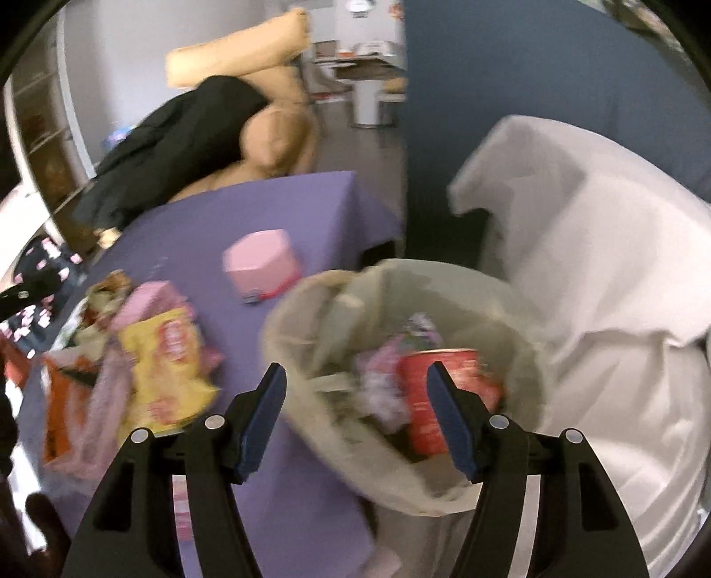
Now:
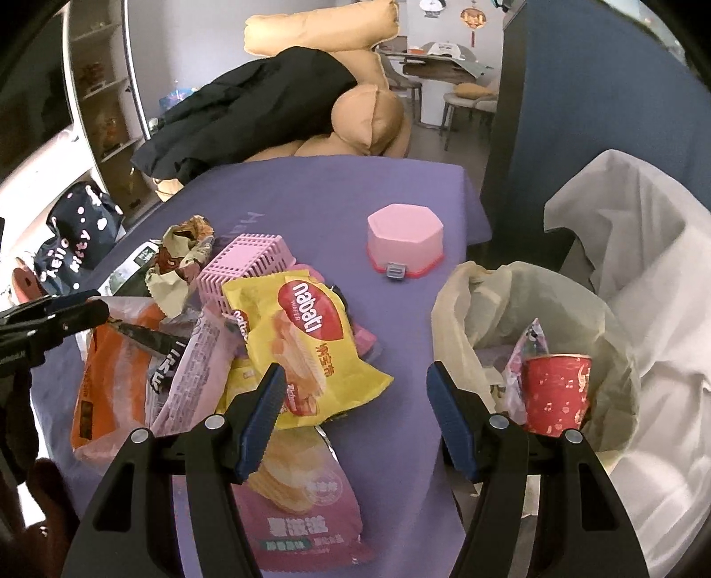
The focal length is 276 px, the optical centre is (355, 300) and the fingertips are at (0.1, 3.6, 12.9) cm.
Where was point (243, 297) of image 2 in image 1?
[132, 339]
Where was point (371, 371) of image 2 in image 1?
[205, 387]
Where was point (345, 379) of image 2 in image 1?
[190, 395]
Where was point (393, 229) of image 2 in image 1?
[243, 259]
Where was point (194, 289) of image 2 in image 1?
[109, 336]
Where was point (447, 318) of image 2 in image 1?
[269, 336]
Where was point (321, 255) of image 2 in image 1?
[204, 290]
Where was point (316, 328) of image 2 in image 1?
[180, 357]
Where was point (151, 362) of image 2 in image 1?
[89, 396]
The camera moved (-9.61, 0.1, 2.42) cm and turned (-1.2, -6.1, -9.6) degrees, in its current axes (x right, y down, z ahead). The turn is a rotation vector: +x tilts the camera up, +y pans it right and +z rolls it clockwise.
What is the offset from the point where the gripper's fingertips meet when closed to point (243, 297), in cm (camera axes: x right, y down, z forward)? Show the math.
Match in image 1: (132, 339)
Lens distortion: too large to triangulate
Depth by eye ≈ 16.6 cm
Right of the camera ≈ -7.2 cm
Down from the camera ≈ -0.2 cm
Offset = (right, down, depth) − fingertips = (-7.2, -0.2, 16.6) − (0.1, 3.6, 12.9) = (-7.3, -3.8, 3.7) cm
If I closed now, would that point be between the fingertips? no
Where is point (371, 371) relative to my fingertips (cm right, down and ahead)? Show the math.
Match in image 1: (205, 387)
Lens distortion: too large to triangulate
Depth by eye ≈ 13.7 cm
Right of the camera = (x − centre x) × depth ÷ focal length = (371 − 355) × 13.7 ÷ 276 = 0.8 cm
Down from the camera = (y − centre y) × depth ÷ focal length = (371 − 300) × 13.7 ÷ 276 = 3.5 cm
Offset = (right, down, depth) − fingertips = (0.8, 3.5, 13.7) − (0.1, 3.6, 12.9) = (0.7, -0.1, 0.8) cm
If I closed now, would that point be between the fingertips? maybe
